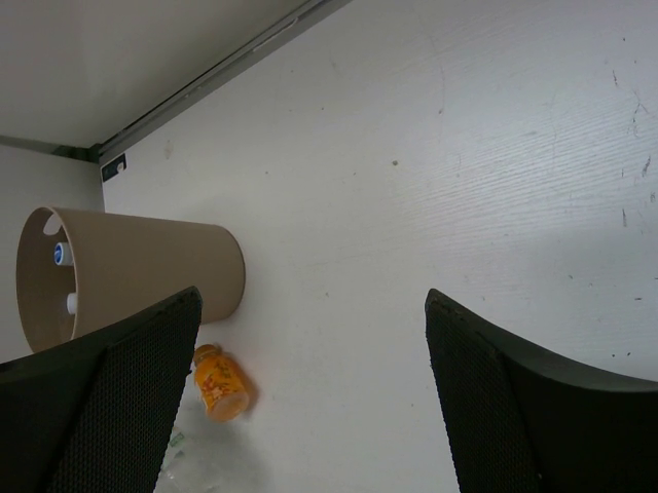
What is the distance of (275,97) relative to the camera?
1.890ft

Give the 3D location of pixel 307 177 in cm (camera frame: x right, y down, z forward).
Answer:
(-2.9, -10.2, 54.3)

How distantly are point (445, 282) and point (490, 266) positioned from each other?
0.051 meters

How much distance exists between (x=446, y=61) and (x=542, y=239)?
0.213 metres

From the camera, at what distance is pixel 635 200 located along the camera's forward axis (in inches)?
13.19

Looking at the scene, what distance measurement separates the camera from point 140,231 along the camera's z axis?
19.61 inches

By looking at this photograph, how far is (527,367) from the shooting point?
0.078 m

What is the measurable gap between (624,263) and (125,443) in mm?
390

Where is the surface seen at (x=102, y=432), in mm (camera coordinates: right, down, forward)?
(-48, 39, 85)

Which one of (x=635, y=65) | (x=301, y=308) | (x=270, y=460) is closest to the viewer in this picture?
(x=635, y=65)

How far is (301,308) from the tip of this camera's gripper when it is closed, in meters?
0.413

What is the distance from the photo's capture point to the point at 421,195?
0.449 m

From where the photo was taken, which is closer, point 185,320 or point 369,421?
point 185,320

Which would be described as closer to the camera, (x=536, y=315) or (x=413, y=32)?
(x=536, y=315)

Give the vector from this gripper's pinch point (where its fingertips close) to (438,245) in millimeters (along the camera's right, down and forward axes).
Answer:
(125, -24, 289)

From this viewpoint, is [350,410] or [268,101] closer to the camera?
[350,410]

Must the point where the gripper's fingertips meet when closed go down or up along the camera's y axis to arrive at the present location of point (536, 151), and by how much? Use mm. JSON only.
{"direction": "up", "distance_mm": 113}

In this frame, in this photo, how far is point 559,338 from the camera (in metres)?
0.371

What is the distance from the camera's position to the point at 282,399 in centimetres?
58.2

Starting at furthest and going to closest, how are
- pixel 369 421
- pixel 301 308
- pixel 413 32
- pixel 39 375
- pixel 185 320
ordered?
1. pixel 301 308
2. pixel 369 421
3. pixel 413 32
4. pixel 185 320
5. pixel 39 375

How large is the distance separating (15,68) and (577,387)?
805mm

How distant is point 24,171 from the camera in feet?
2.736

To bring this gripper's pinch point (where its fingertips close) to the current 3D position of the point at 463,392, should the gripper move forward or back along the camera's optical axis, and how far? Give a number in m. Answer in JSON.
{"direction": "back", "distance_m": 0.043}

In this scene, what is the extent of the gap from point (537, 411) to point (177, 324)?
101 mm

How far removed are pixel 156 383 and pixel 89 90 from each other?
2.484ft

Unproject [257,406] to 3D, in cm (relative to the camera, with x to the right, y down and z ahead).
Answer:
(-11.0, 23.5, 61.3)

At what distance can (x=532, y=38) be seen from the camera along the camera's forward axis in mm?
379
